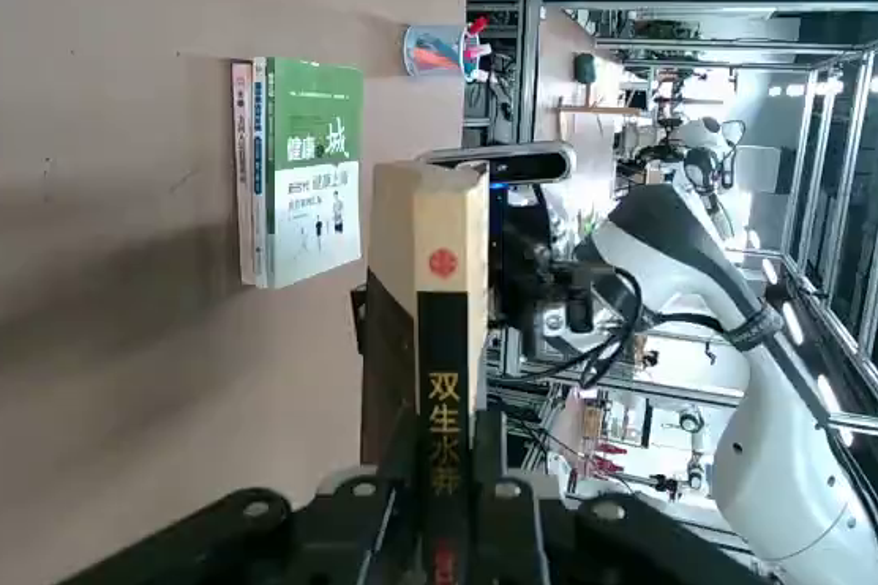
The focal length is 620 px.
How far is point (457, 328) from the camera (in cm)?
12.5
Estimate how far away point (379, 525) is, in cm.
9.9
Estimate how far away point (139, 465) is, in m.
0.548
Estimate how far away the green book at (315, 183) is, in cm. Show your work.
True span ≈ 23.6 cm
Endpoints: (315, 64), (315, 274)
Apparent span = 274 − 64 = 210 px
Distance from the camera = focal length × true span / apparent span = 620 × 23.6 / 210 = 69.7 cm
